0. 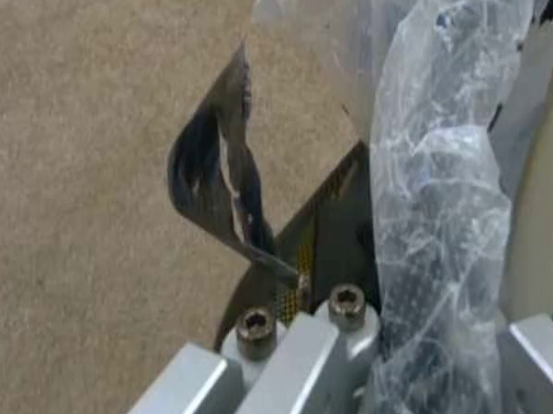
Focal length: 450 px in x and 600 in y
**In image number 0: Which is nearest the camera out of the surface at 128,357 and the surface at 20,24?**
the surface at 128,357

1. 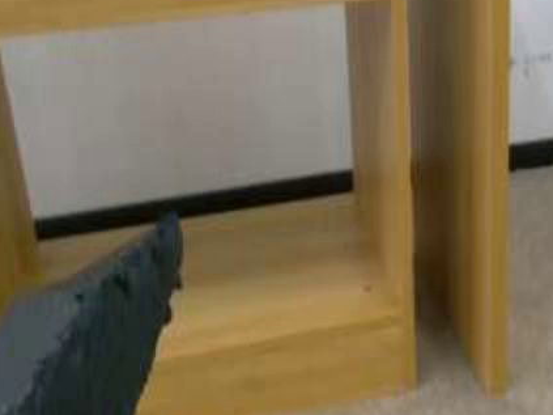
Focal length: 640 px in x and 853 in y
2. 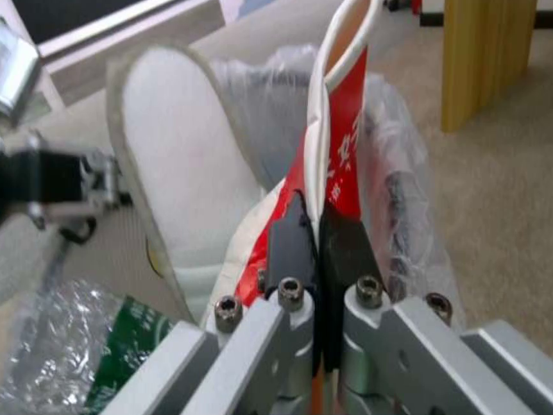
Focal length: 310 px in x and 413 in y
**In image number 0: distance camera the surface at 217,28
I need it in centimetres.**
60.8 cm

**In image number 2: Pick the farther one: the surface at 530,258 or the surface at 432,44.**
the surface at 432,44

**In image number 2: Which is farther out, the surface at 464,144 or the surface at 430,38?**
the surface at 430,38

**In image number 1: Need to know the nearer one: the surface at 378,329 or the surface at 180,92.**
the surface at 378,329

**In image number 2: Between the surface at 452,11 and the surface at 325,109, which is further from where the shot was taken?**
the surface at 452,11

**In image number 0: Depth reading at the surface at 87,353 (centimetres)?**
43.3 cm

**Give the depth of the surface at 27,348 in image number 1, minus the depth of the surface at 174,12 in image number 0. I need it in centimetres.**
-51.0 cm

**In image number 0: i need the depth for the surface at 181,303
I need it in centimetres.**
46.8 cm

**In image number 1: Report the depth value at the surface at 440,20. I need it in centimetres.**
86.0 cm

